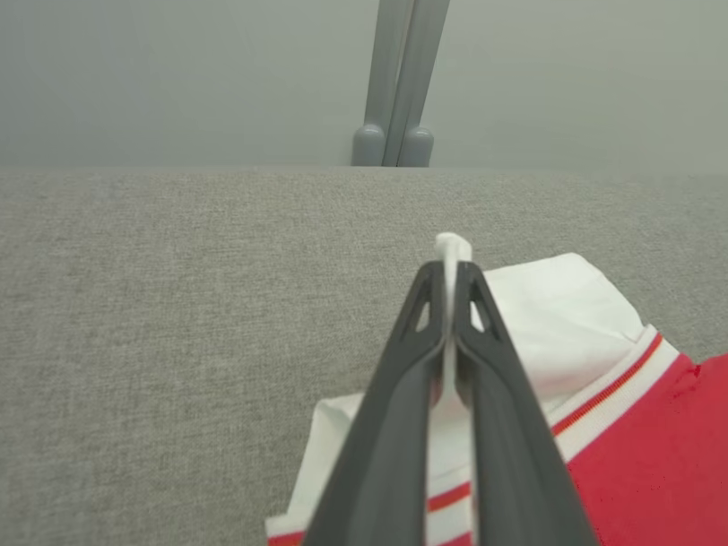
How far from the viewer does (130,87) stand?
0.482 meters

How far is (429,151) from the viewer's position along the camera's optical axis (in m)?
0.594

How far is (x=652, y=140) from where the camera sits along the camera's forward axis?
648 mm

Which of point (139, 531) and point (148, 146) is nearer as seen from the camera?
point (139, 531)

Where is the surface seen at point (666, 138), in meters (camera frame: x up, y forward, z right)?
(0.225, 0.648, 0.503)

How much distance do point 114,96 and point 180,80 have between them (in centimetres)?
6.9

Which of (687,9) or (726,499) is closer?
(726,499)

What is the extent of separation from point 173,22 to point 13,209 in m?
0.311

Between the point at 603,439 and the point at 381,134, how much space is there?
479 mm

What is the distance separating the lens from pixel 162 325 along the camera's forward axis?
0.175 metres

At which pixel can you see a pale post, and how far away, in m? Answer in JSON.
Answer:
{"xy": [400, 52], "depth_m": 0.494}

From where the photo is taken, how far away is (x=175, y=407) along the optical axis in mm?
153

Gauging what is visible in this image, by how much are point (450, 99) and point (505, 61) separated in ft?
0.269

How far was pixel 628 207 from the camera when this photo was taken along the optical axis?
0.283 meters

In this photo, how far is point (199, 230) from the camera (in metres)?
0.216

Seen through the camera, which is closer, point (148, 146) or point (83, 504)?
point (83, 504)

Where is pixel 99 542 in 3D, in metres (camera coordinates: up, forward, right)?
(-0.071, 0.127, -0.069)

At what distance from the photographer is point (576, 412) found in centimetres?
15.8
